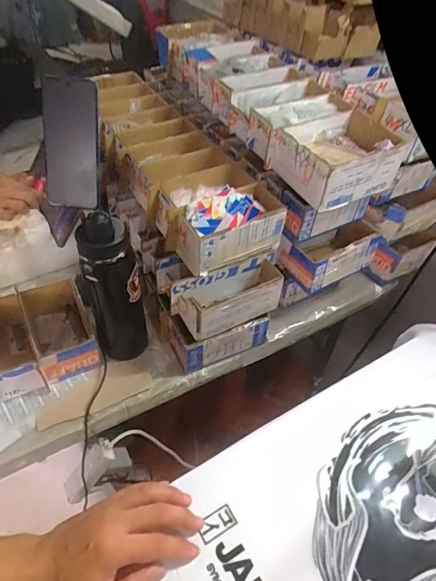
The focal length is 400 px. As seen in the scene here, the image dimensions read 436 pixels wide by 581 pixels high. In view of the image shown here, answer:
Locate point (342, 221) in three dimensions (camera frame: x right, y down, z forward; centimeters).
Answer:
(22.0, -12.2, 71.2)

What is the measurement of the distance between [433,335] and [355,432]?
0.216m

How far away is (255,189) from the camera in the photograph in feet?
2.217

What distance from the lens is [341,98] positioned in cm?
71.5

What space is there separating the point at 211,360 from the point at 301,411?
8.79 inches

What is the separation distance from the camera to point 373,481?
0.446 m

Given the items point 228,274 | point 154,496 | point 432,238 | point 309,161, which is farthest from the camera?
point 432,238

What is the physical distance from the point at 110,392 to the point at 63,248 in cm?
32.3

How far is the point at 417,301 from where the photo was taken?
863mm

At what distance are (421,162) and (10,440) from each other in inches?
32.22

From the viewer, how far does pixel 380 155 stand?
1.958 feet

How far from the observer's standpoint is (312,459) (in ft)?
1.498

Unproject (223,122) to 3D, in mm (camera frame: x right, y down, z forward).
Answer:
(11, -328, 790)

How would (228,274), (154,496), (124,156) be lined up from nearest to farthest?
1. (154,496)
2. (228,274)
3. (124,156)

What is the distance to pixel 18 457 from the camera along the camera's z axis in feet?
1.918

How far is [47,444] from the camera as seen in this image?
0.599m

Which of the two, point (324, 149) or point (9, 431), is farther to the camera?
point (324, 149)

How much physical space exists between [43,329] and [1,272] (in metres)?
0.157

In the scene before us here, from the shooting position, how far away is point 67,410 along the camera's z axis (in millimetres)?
638

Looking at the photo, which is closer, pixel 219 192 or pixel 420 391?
pixel 420 391

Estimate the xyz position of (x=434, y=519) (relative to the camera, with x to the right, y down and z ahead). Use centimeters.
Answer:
(22.4, 23.8, 42.1)

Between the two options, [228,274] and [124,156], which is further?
[124,156]

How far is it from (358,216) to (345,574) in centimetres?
53.6
